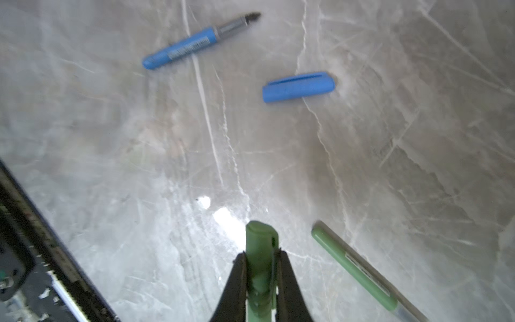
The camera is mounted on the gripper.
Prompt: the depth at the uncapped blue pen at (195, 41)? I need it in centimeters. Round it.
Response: 17

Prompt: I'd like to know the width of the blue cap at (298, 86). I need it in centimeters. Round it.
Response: 2

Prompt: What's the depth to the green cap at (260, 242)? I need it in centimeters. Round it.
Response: 8

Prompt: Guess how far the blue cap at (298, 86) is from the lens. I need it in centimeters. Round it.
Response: 15

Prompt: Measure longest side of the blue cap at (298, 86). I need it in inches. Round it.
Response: 2

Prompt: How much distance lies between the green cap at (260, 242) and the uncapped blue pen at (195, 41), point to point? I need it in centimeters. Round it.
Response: 17

